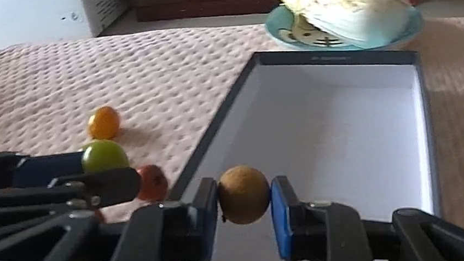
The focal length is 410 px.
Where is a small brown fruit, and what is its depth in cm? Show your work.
Pixel: (242, 191)
Edge pixels: (244, 165), (244, 224)
Size in pixels = 224 - 165 = 59 px
True size ~ 1.9 cm
Distance from the camera = focal length * true size / size in pixels = 410 * 1.9 / 59 = 13.2 cm
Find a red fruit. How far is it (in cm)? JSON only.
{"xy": [154, 184], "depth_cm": 30.8}
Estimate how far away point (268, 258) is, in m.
0.252
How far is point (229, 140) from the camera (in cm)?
36.2
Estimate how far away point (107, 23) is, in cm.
205.7
